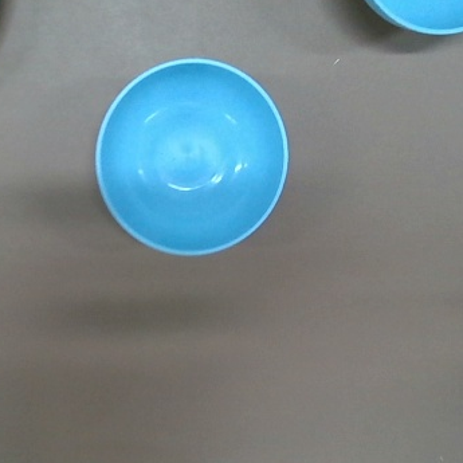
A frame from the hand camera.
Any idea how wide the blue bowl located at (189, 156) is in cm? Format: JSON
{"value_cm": 13.6}
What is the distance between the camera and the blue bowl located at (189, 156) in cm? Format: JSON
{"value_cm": 40.2}
